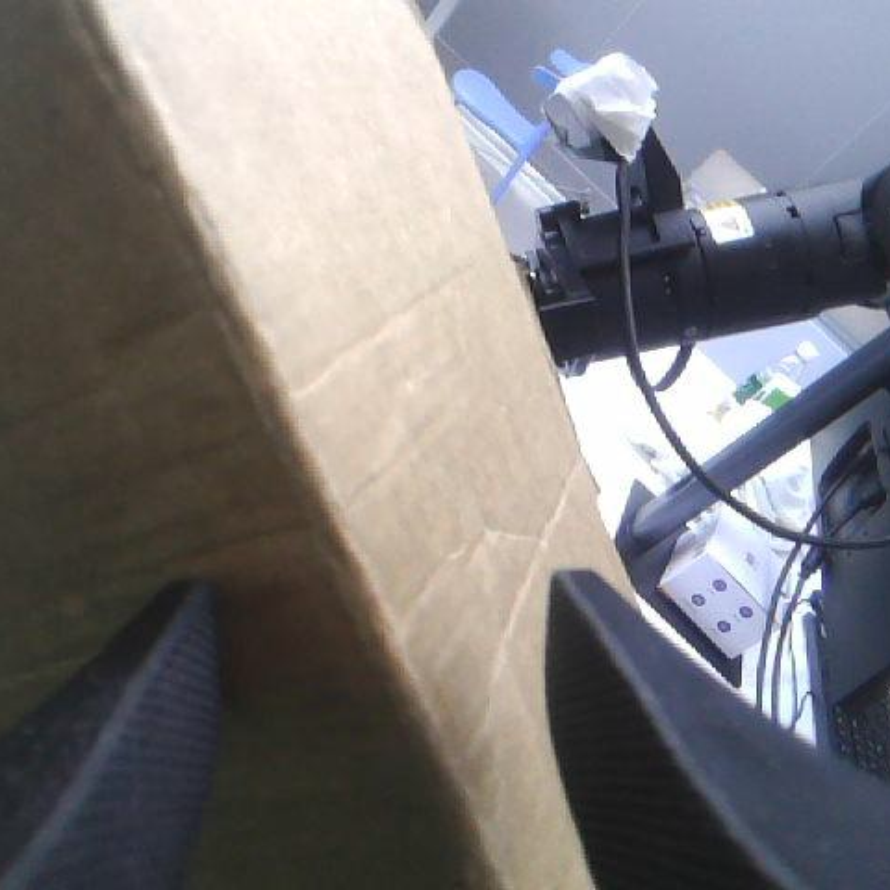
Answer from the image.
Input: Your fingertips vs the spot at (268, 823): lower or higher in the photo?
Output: The fingertips are higher in the photo.
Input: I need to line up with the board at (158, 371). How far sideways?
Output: It's 2.7cm to the left.
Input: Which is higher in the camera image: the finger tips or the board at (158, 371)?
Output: The board at (158, 371) is higher in the camera image.
